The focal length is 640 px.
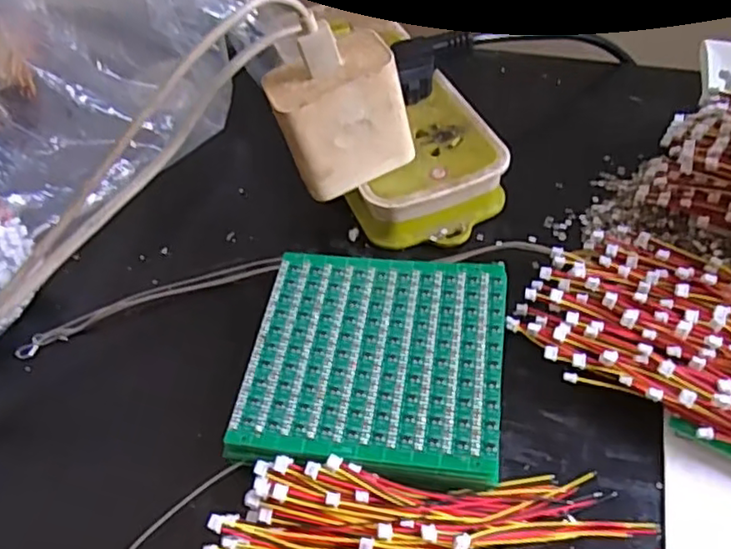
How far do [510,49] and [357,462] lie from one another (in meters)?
0.299

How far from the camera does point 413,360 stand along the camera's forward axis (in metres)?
0.251

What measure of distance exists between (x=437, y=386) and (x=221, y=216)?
20.6 centimetres

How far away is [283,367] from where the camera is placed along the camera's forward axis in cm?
25.4

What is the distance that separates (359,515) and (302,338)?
0.246 feet

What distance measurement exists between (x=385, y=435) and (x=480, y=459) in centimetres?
3.5

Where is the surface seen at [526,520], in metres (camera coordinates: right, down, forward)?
(0.057, 0.087, 0.224)

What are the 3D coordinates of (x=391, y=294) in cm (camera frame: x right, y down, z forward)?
(1.1, 0.9, 27.3)

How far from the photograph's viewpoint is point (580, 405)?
0.255 metres

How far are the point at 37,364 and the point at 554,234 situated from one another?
0.251m

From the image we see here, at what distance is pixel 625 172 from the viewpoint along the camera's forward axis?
13.19 inches

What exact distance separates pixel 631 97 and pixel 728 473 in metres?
0.227

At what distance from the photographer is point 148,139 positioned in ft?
1.056

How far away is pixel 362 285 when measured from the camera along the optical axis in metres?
0.278

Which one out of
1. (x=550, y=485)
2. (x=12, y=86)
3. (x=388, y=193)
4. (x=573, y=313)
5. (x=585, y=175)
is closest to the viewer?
(x=550, y=485)

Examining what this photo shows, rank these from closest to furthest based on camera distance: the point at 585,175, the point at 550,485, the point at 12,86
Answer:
the point at 550,485 → the point at 585,175 → the point at 12,86

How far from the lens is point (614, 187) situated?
0.327 meters

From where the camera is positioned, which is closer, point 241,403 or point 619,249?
point 241,403

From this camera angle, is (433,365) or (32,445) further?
(32,445)

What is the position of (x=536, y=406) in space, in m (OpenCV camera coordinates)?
(0.069, 0.053, 0.255)

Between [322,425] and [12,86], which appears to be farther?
[12,86]

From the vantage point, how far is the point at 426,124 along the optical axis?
12.80 inches

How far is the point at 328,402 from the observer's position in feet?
0.797
